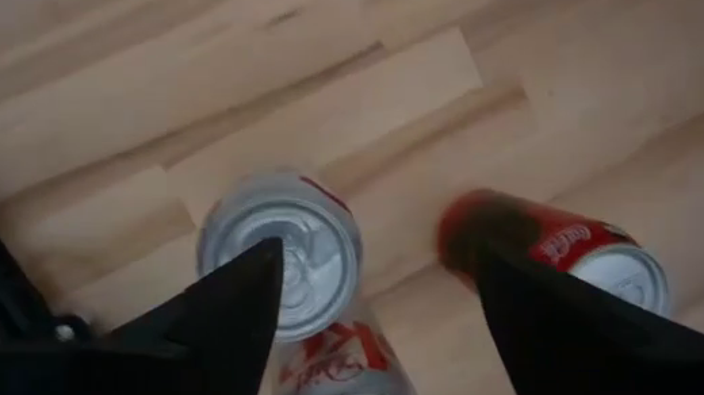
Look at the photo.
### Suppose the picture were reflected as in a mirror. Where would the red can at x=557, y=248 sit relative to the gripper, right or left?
left

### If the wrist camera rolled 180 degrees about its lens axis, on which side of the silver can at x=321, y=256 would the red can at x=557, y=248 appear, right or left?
left

